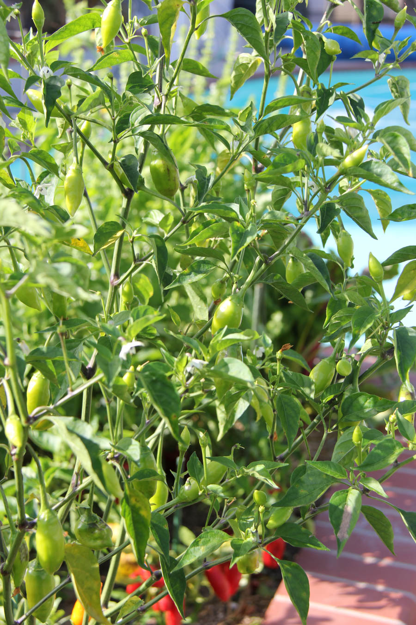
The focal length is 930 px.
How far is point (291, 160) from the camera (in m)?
0.562
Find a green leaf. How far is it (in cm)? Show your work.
Pixel: (137, 519)
Edge pixels: (130, 482), (142, 565)
Apparent size = sqrt((142 - 130)^2 + (565 - 482)^2) = 84 px
Physical size ≈ 4.8 cm
Distance = focal length * physical size / apparent size = 930 * 4.8 / 84 = 53.1 cm
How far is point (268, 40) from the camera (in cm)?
62.0
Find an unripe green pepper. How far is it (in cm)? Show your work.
Pixel: (49, 540)
Edge pixels: (47, 507), (52, 573)
Apparent size = sqrt((52 - 47)^2 + (573 - 507)^2) = 66 px
Physical size ≈ 3.7 cm
Distance = focal length * physical size / apparent size = 930 * 3.7 / 66 = 52.1 cm
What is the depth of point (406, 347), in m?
0.580
